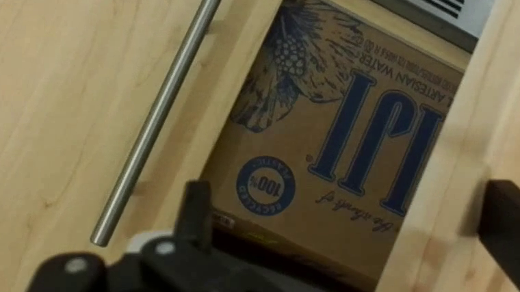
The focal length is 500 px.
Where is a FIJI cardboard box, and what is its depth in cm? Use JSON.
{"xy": [317, 163], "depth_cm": 38.7}
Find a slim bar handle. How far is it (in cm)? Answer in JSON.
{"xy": [104, 230], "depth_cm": 30.4}
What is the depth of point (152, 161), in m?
0.340
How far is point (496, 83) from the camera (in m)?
0.160
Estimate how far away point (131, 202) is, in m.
0.335
